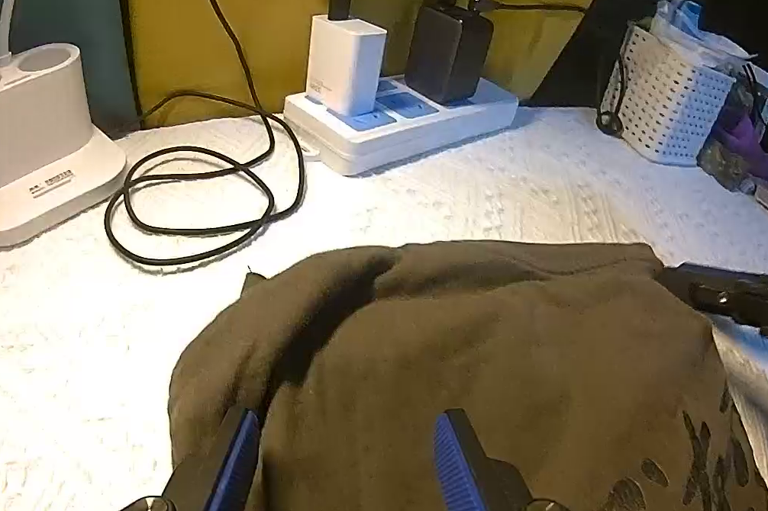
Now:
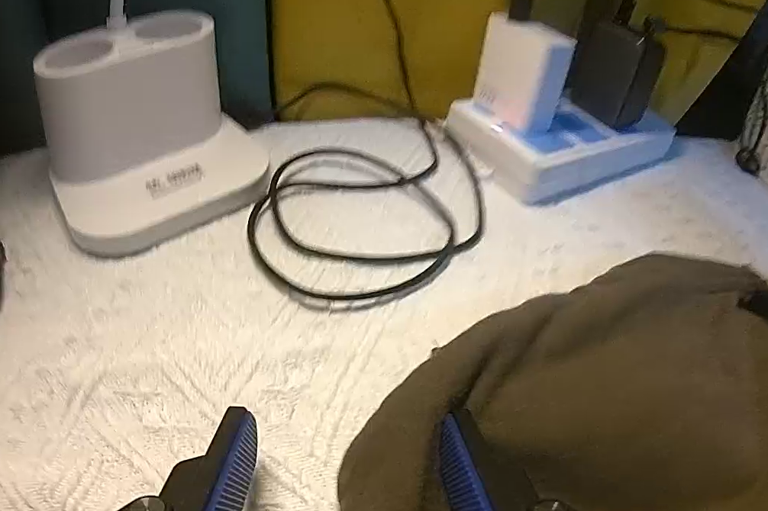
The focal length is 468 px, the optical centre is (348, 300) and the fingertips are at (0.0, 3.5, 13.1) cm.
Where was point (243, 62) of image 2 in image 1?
[107, 81]
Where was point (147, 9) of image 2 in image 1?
[27, 45]
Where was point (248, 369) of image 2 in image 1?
[98, 321]
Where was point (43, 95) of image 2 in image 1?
out of view
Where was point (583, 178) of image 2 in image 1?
[411, 150]
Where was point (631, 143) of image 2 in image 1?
[463, 114]
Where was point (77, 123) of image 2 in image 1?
out of view
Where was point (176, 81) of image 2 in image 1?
[52, 102]
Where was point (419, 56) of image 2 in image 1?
[257, 60]
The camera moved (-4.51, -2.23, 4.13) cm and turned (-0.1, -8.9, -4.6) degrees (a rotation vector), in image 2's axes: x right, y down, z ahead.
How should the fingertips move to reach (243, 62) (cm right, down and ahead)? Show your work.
In image 1: (107, 81)
Lens distortion: too large to triangulate
Depth ≈ 23.0 cm
Right of the camera ≈ -5.8 cm
Down from the camera ≈ -13.2 cm
From the fingertips = (right, down, depth) - fingertips = (-5.8, -13.2, 23.0) - (0.0, 3.5, 13.1) = (-5.8, -16.7, 9.9) cm
Would the fingertips close on that exact spot? no
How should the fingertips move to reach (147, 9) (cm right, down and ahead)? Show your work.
In image 1: (27, 45)
Lens distortion: too large to triangulate
Depth ≈ 18.5 cm
Right of the camera ≈ -10.0 cm
Down from the camera ≈ -14.6 cm
From the fingertips = (right, down, depth) - fingertips = (-10.0, -14.6, 18.5) - (0.0, 3.5, 13.1) = (-10.0, -18.1, 5.4) cm
Would the fingertips close on that exact spot? no
